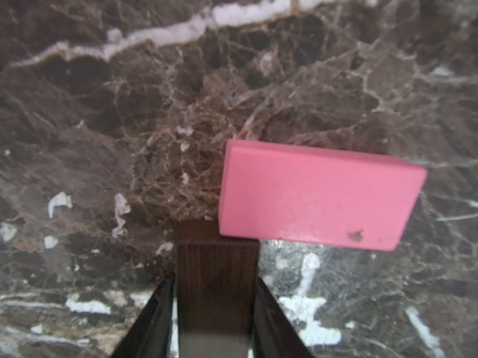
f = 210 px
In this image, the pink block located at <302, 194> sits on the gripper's right.
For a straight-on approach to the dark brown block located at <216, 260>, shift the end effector 0.002m right and 0.028m up.
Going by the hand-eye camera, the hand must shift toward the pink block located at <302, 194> up.
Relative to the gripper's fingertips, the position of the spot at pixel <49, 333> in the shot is lower.
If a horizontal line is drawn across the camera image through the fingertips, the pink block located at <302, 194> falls above it.
